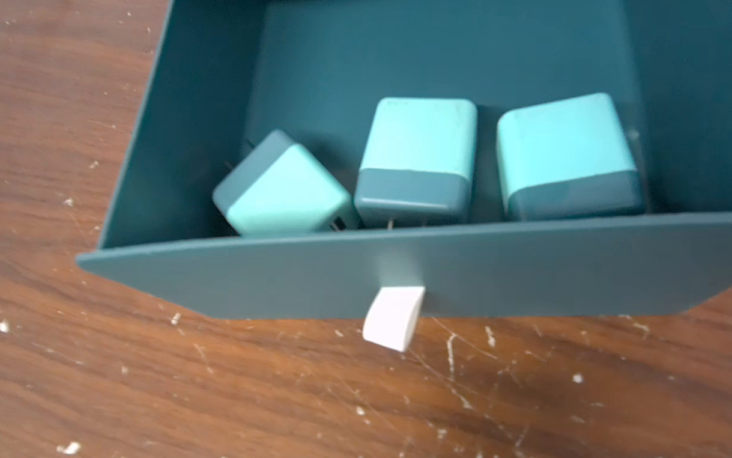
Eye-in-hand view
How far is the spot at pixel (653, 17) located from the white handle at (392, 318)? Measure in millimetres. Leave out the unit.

152

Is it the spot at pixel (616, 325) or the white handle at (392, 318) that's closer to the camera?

white handle at (392, 318)

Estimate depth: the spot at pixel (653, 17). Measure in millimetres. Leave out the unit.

164

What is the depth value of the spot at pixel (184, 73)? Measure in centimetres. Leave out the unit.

17.6

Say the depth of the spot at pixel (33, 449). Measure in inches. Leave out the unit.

6.8

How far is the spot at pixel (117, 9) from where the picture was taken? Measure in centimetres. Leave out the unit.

32.0

